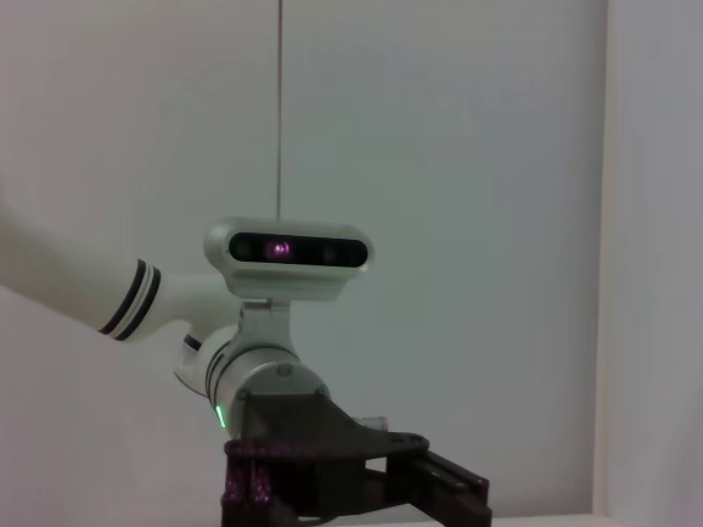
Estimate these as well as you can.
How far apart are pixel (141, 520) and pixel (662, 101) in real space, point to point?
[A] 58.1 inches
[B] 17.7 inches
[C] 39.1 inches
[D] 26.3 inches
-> D
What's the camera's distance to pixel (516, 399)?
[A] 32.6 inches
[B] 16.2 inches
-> A
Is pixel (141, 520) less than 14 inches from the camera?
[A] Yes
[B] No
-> B
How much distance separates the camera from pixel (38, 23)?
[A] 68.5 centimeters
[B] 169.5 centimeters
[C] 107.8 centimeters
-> A
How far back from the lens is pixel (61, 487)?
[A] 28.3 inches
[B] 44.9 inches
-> A
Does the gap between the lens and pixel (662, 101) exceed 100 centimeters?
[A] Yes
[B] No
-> B
